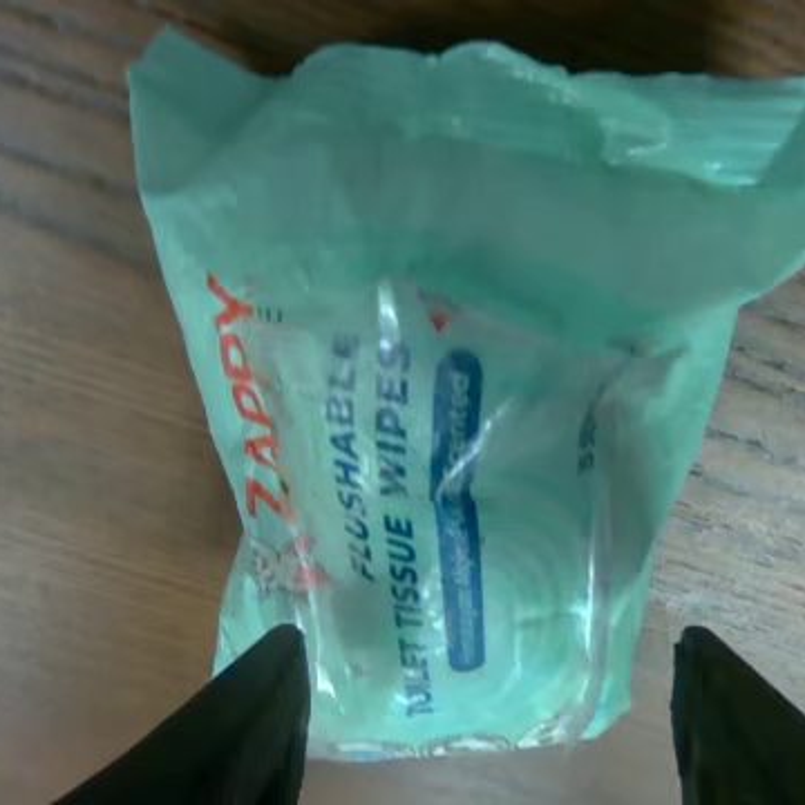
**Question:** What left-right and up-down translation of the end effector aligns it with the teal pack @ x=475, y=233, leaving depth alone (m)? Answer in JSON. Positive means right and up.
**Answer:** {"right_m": -0.001, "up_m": 0.054}

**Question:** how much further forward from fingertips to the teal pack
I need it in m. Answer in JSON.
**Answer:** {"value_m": 0.010}

